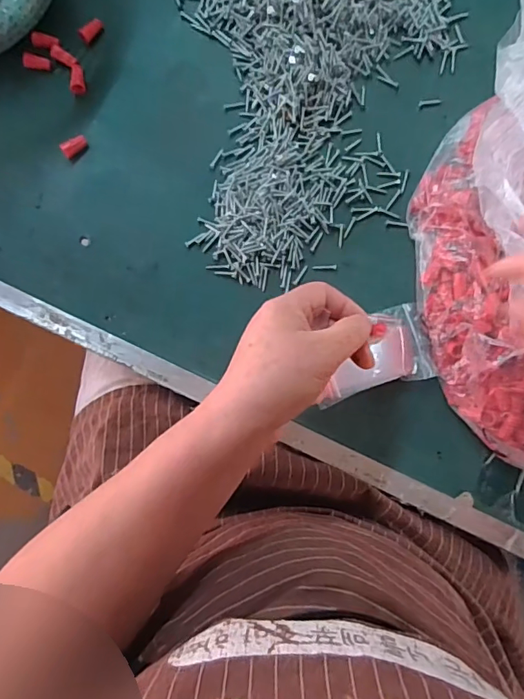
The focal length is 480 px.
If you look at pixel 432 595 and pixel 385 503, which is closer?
pixel 432 595

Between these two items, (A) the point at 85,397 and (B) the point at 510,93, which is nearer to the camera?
(B) the point at 510,93

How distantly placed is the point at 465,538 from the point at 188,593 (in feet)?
0.816

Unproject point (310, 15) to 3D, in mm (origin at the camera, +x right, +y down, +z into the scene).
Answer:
(41, -287, 416)

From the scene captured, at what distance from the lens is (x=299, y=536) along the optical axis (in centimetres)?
33.3

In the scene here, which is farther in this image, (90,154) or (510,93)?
(90,154)

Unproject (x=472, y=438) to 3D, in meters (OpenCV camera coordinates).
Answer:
(0.181, 0.077, 0.415)

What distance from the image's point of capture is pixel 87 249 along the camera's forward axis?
42.9cm

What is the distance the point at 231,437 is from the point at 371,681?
0.133 metres

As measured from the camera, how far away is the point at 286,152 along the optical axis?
425mm

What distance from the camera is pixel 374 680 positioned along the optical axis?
21.6cm

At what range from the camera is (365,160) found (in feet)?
1.419

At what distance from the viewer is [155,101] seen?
440mm

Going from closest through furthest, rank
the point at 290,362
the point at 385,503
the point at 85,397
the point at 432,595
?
the point at 290,362
the point at 432,595
the point at 385,503
the point at 85,397

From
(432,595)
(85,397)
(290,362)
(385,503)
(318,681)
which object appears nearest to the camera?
(318,681)

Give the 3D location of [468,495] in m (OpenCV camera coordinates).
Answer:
(0.177, 0.125, 0.415)

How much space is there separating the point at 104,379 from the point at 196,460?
23.1cm

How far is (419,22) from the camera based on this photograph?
0.437m

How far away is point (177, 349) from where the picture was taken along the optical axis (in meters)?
0.416

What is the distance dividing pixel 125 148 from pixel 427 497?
406 mm

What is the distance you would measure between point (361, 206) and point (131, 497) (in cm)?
30.7

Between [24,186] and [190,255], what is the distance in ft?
0.528

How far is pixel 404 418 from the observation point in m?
0.425
